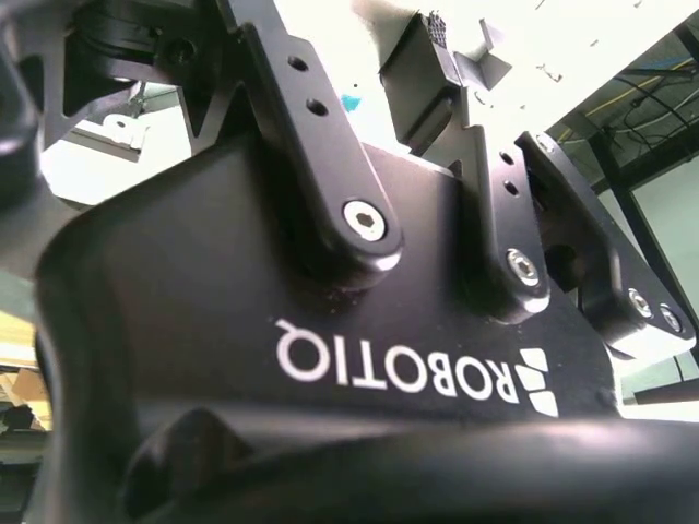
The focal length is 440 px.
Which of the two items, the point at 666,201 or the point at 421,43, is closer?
the point at 421,43

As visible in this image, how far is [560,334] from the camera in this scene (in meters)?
0.097

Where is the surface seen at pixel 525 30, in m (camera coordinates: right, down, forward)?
(0.156, -0.201, 0.373)

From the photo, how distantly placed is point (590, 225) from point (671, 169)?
71.37 inches

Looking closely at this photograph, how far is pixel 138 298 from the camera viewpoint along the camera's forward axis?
0.060m

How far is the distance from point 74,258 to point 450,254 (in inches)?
2.75

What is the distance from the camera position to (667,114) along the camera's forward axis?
1.584 meters

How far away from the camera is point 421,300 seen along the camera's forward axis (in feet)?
0.273

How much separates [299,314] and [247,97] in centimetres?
5.5

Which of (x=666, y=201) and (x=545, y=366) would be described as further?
(x=666, y=201)

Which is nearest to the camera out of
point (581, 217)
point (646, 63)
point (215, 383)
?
point (215, 383)

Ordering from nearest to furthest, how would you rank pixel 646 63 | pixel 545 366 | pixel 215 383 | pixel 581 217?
pixel 215 383 → pixel 545 366 → pixel 581 217 → pixel 646 63

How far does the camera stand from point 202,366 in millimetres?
59

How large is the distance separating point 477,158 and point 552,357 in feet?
0.170

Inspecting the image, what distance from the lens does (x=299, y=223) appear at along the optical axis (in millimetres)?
76

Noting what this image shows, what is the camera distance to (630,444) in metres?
0.064

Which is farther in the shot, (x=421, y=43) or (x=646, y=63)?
(x=646, y=63)

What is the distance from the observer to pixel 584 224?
0.407ft

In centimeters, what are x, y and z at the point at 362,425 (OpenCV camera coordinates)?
(0.2, 2.5, 6.4)

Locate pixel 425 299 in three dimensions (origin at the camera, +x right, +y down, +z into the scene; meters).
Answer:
(0.015, 0.008, 0.084)

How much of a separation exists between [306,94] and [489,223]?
0.048m

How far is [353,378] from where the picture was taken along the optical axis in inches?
2.68

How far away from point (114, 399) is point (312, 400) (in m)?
0.026
